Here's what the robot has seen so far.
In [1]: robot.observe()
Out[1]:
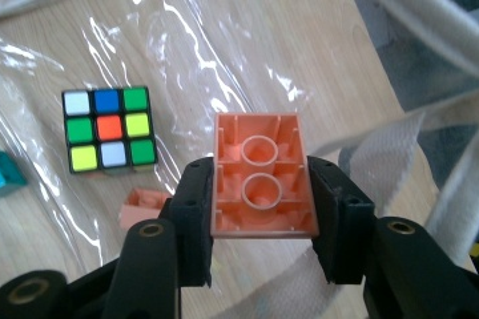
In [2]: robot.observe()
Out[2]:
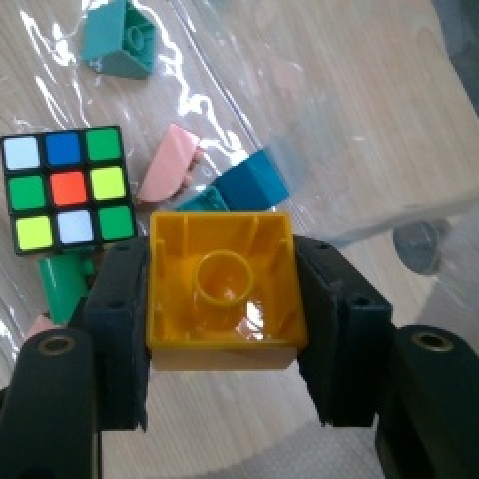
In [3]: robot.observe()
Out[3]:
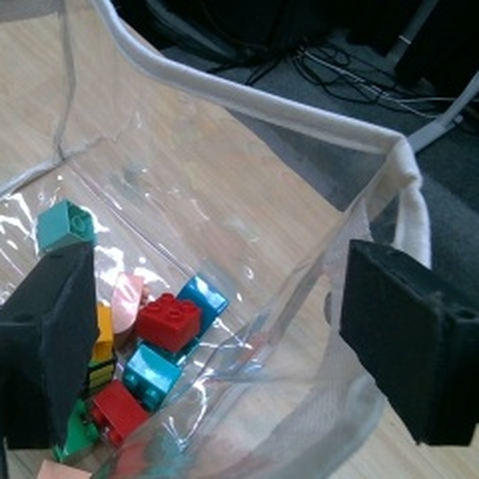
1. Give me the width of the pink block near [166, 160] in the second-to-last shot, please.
~2.5 cm
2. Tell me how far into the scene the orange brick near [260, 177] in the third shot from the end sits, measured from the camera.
~9.2 cm
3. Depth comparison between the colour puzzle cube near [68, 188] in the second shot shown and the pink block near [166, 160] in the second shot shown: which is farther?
The pink block
